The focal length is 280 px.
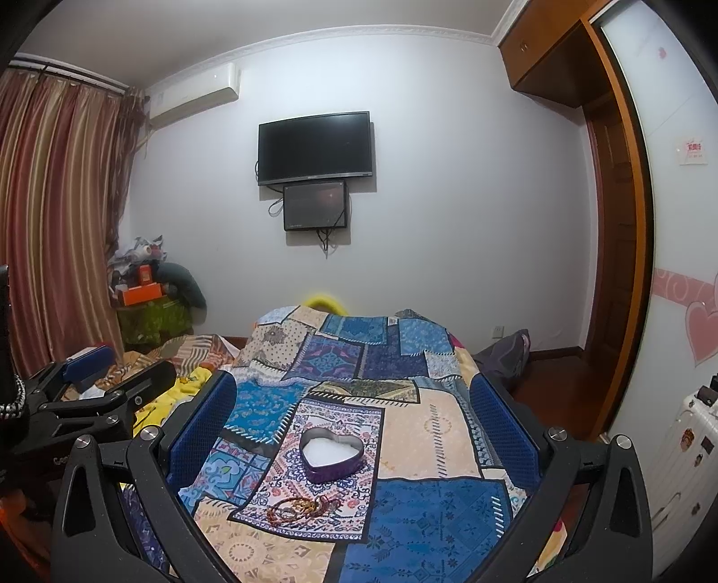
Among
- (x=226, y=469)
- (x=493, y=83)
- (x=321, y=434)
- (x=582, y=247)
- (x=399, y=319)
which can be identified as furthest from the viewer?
(x=582, y=247)

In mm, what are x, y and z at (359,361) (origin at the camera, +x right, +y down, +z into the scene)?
(30, 204, 852)

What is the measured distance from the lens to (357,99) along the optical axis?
1471 millimetres

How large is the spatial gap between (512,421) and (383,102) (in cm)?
189.8

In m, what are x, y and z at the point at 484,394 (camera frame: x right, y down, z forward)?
(0.054, 0.040, 0.098)

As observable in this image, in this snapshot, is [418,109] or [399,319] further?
[418,109]

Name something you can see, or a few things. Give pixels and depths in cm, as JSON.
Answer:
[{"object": "open heart-shaped tin", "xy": [330, 454], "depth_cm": 37.1}, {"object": "bed", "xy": [431, 421], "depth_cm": 48.2}]

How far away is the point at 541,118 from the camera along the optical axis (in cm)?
132.9

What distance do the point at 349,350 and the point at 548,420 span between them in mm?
1211

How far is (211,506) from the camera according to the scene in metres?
0.26

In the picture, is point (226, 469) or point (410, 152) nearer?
point (226, 469)

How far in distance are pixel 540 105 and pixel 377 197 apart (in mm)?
1516

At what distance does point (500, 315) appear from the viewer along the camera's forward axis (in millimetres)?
1691

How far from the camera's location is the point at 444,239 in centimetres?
162.1

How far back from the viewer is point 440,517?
248 mm

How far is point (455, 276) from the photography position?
166.4 centimetres

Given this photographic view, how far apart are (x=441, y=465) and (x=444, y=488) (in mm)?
58

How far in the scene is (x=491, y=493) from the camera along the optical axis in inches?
11.20
